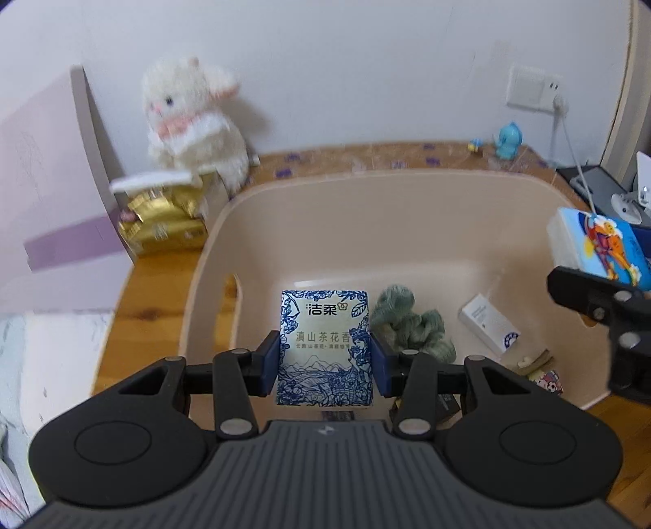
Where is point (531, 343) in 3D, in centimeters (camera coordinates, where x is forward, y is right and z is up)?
(24.5, 20.3, -7.5)

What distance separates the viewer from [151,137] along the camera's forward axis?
1.230ft

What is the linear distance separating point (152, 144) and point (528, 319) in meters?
0.54

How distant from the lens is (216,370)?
0.292ft

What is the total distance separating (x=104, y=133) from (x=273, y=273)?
49.2 cm

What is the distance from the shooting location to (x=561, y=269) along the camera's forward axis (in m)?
0.11

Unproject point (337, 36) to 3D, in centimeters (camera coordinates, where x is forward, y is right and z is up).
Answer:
(38.3, 1.8, 37.0)

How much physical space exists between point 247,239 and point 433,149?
414mm

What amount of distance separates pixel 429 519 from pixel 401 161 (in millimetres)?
511

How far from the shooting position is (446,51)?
399 mm

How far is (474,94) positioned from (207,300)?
56.9 centimetres

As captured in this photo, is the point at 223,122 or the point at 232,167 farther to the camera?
the point at 232,167

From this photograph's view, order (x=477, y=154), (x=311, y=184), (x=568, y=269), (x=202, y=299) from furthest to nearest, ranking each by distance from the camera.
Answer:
1. (x=477, y=154)
2. (x=311, y=184)
3. (x=202, y=299)
4. (x=568, y=269)

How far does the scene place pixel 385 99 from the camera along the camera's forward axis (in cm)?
47.1

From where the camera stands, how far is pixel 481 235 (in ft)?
0.92

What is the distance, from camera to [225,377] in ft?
0.28

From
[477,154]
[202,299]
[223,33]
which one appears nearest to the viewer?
[202,299]

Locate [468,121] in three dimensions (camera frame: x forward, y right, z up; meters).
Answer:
(0.501, 0.279, 0.288)

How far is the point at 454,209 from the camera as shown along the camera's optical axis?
0.858 feet

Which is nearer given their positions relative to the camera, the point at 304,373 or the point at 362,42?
the point at 304,373

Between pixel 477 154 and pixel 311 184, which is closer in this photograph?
pixel 311 184

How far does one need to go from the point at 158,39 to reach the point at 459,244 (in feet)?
1.79

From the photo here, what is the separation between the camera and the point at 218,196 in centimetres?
39.1
